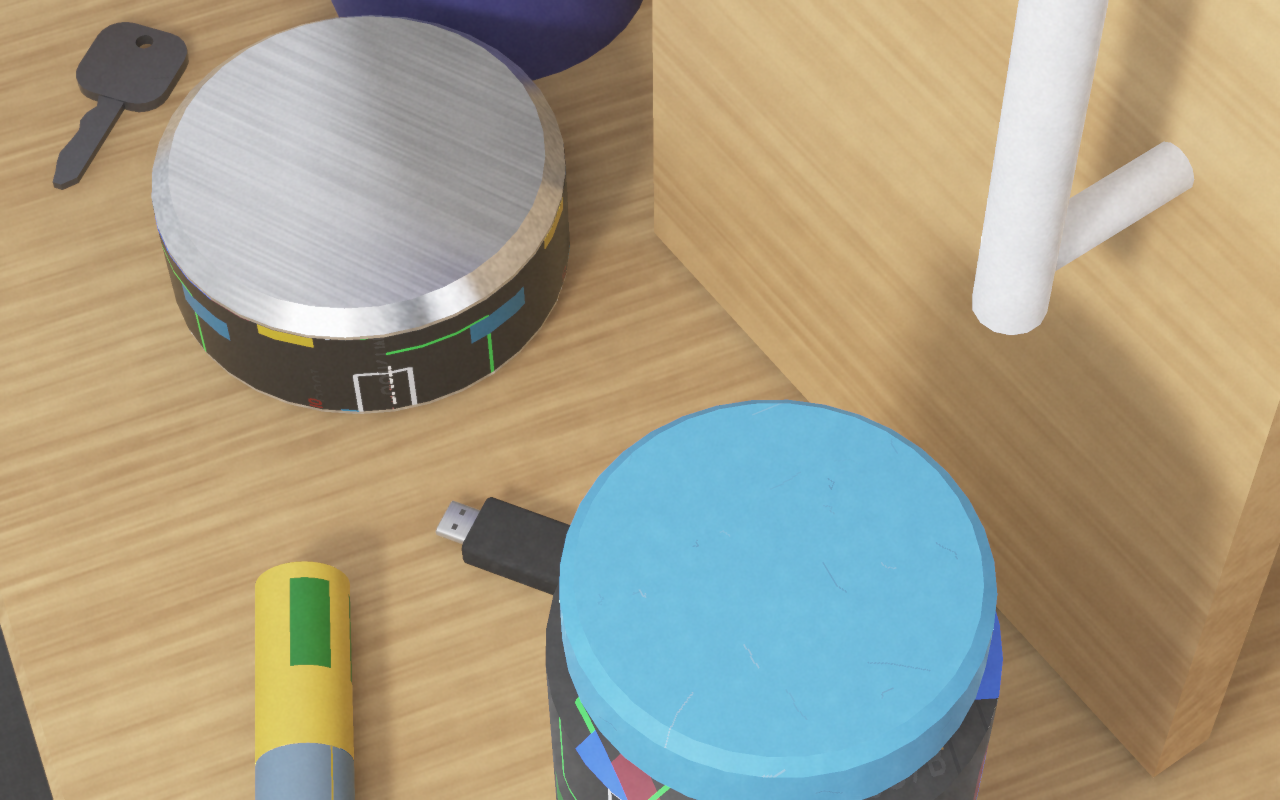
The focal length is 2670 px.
### I want to know how far the battery seen at x=303, y=684 is from the can seen at x=363, y=213.
~10.0 centimetres

### whats closer to the camera the point at x=880, y=437 or the point at x=557, y=522
The point at x=880, y=437

### Say how far the jar seen at x=773, y=617 is from the point at x=579, y=607.
~2.6 centimetres

### the point at x=53, y=720 or the jar seen at x=773, y=617 nearer to camera
The jar seen at x=773, y=617

### What's the depth of the can seen at x=363, y=213 in this frame?
~53.7 centimetres

### Is the battery seen at x=303, y=684 nearer the camera than the key seen at x=119, y=88 is?
Yes

### What's the depth of the point at x=579, y=607 in this frame?
~36.2 centimetres

### Estimate the depth separation of the point at x=1199, y=538 relative to the point at x=734, y=674.
~8.3 centimetres

